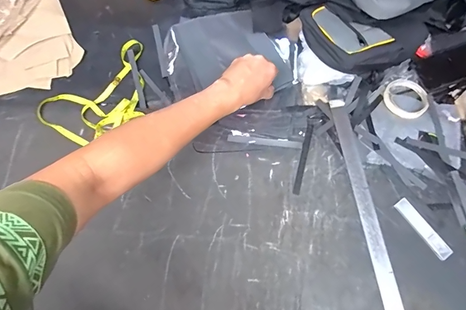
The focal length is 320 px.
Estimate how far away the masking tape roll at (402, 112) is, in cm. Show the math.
Edge pixels: (382, 99), (428, 99)
Physical span ≈ 9.2 cm
Span in pixels = 428 - 382 = 46 px
Depth = focal length * physical span / span in pixels = 320 * 9.2 / 46 = 64.0 cm
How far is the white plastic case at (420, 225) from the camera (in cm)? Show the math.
Edge pixels: (399, 200), (448, 257)
Physical span ≈ 12.9 cm
Span in pixels = sqrt((448 - 399)^2 + (257 - 200)^2) = 75 px
Depth = focal length * physical span / span in pixels = 320 * 12.9 / 75 = 55.0 cm
